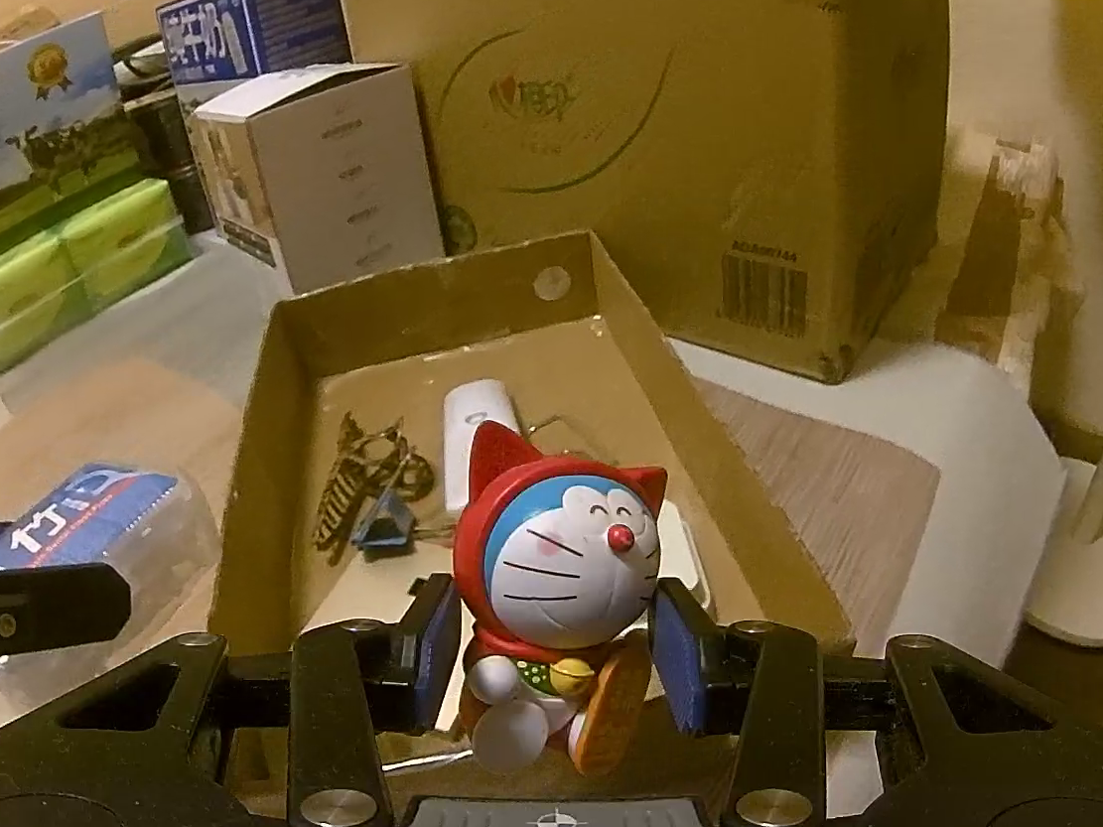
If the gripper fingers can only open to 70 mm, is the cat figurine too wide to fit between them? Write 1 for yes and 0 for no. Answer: 0
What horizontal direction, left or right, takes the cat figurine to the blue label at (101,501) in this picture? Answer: left
